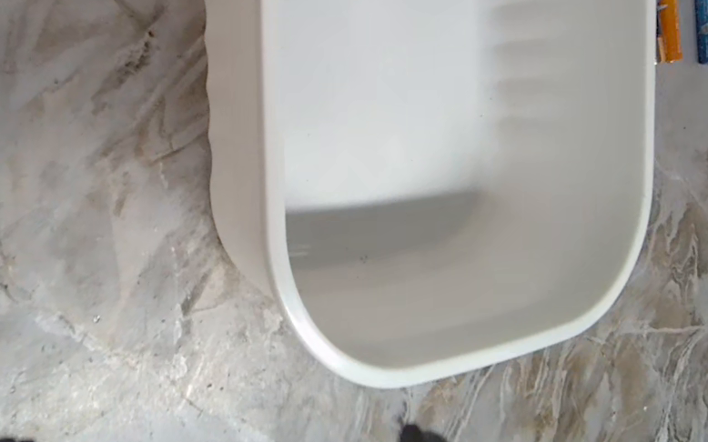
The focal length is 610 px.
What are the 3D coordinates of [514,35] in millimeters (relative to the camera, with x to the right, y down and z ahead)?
(68, -77, 281)

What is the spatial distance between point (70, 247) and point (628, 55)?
0.216m

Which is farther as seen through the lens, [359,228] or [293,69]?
[359,228]

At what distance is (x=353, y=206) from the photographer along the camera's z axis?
0.835 feet

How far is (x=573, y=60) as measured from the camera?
0.885 feet

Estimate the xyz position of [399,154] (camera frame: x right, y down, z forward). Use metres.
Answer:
(0.017, -0.027, 0.266)

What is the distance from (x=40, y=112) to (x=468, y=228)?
188 millimetres

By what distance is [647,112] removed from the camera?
0.254 m

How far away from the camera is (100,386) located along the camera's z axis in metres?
0.203

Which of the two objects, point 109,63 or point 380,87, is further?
point 380,87

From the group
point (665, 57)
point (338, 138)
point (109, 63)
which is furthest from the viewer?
point (665, 57)

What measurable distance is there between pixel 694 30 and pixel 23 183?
378mm

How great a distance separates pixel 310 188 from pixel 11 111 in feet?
0.373

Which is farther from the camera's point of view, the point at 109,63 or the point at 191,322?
the point at 191,322

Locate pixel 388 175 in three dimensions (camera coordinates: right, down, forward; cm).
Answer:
(1.2, -1.9, 26.3)

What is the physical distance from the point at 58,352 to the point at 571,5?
232 millimetres

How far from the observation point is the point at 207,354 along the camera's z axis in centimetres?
22.6

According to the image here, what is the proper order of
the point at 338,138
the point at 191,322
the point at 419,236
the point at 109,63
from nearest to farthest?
the point at 109,63 < the point at 191,322 < the point at 338,138 < the point at 419,236

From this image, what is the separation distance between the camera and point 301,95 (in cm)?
23.2

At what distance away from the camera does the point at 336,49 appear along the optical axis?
23.8cm

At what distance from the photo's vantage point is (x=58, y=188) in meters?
0.184

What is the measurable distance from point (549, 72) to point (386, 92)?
71 mm

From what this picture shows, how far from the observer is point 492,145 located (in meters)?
0.293
